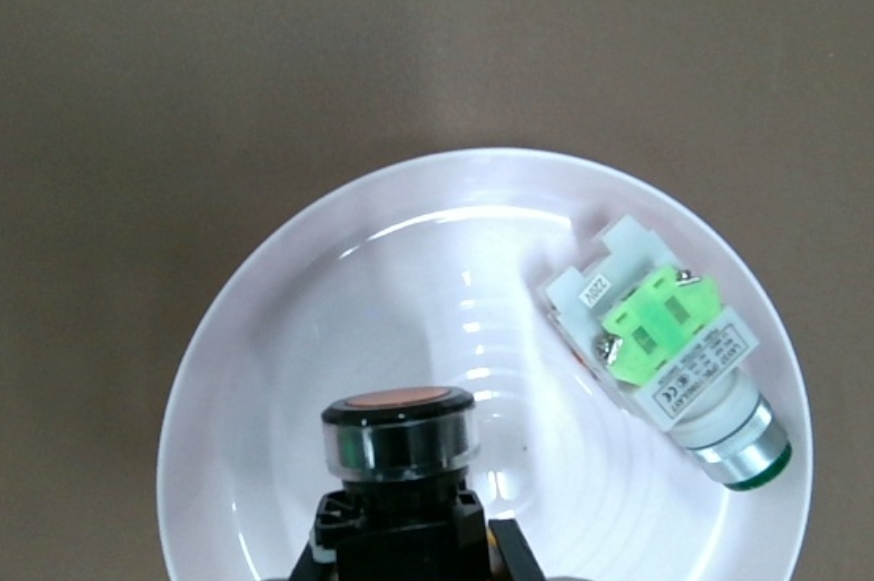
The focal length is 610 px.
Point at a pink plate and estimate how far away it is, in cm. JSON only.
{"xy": [253, 417], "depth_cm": 17.4}
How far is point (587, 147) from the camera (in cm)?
18.5
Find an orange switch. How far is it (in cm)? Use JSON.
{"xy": [397, 476], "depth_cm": 12.7}
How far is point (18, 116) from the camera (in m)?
0.164
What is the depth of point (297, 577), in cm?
12.8
